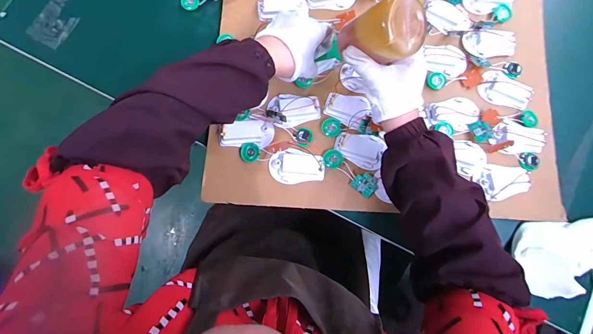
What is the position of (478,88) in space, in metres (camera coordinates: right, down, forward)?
(0.290, -0.125, 0.497)

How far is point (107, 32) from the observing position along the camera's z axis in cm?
50.5

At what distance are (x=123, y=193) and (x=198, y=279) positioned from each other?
112 millimetres

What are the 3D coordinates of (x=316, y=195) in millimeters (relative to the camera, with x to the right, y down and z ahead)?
(30, 41, 455)

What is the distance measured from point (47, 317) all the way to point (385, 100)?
35.8cm

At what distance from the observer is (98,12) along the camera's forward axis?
0.511m

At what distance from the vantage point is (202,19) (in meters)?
0.512

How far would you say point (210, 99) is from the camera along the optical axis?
0.338 m

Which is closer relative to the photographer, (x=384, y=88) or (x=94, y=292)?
(x=94, y=292)

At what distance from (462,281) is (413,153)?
14.2 cm

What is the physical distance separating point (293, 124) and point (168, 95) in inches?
7.81

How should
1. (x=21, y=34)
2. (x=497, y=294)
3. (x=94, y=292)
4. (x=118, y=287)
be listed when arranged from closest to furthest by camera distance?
1. (x=94, y=292)
2. (x=118, y=287)
3. (x=497, y=294)
4. (x=21, y=34)

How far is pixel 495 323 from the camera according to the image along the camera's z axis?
0.949 feet

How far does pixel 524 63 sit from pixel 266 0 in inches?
16.81

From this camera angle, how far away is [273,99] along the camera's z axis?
484 millimetres

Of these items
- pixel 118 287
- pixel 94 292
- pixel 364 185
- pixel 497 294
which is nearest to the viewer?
pixel 94 292

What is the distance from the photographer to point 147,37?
0.502m

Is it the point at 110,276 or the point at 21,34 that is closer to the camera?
the point at 110,276

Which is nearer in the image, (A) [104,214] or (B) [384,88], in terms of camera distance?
(A) [104,214]

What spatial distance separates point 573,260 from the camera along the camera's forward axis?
1.397ft

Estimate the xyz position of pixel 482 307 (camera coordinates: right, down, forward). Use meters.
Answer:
(0.178, 0.134, 0.299)

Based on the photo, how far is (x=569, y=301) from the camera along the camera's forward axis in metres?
0.404

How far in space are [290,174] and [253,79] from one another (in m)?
0.149
